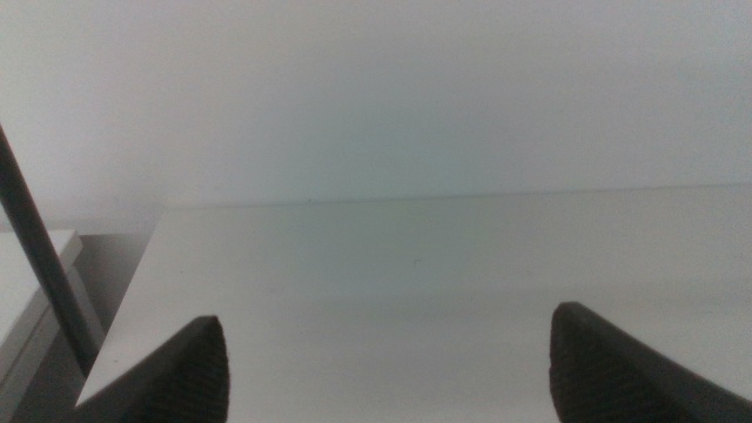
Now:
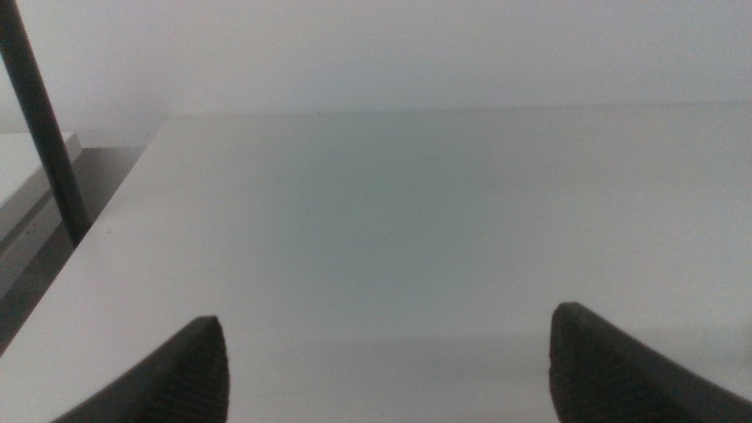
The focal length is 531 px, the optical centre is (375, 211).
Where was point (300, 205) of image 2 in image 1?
[296, 322]
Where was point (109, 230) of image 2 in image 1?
[116, 359]
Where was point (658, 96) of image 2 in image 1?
[636, 181]
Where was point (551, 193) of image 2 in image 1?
[532, 304]
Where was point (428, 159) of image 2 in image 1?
[416, 260]
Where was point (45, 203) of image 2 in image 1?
[51, 315]
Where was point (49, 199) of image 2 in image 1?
[50, 309]
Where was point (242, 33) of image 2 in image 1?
[236, 133]
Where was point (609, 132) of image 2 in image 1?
[588, 222]
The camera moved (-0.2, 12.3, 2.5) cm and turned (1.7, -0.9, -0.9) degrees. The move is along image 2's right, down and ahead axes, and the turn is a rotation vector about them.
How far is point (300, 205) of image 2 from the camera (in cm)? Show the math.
Same point in image 1: (296, 322)
Lens distortion: small
Without the rotation = (296, 322) rotated by (-1.7, 0.9, 0.9) degrees = (302, 337)
Parallax in y = 337 − 205 = 132 px
Pixels from centre = 337 − 211 = 126 px
Depth = (focal length × move down − pixels from centre × move ahead) / parallax = (531 × 12.3 − 126 × 2.5) / 132 = (6531.3 − 315) / 132 = 6216.3 / 132 = 47.1 cm
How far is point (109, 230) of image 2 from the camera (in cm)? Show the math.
Same point in image 1: (116, 359)
Lens distortion: small
Without the rotation = (116, 359) rotated by (-1.7, 0.9, 0.9) degrees = (122, 371)
Parallax in y = 371 − 230 = 141 px
Pixels from centre = 371 − 211 = 160 px
Depth = (focal length × move down − pixels from centre × move ahead) / parallax = (531 × 12.3 − 160 × 2.5) / 141 = (6531.3 − 400) / 141 = 6131.3 / 141 = 43.5 cm
